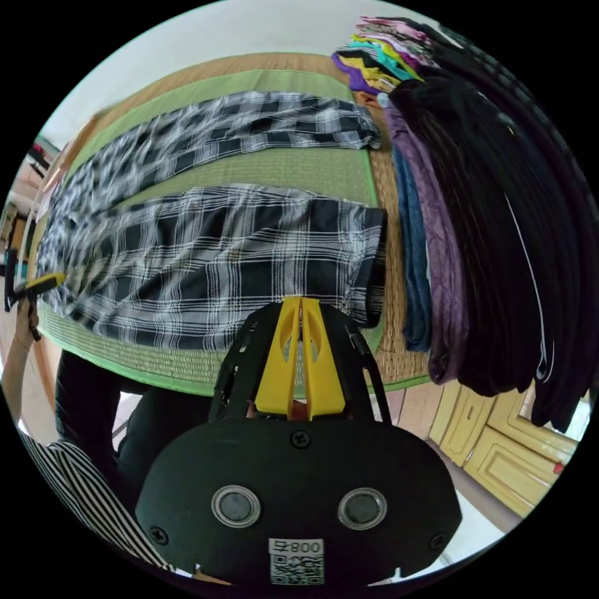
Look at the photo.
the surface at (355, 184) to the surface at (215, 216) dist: 8 in.
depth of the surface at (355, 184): 9 in.
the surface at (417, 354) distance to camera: 9 in.
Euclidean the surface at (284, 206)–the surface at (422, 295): 8 in.
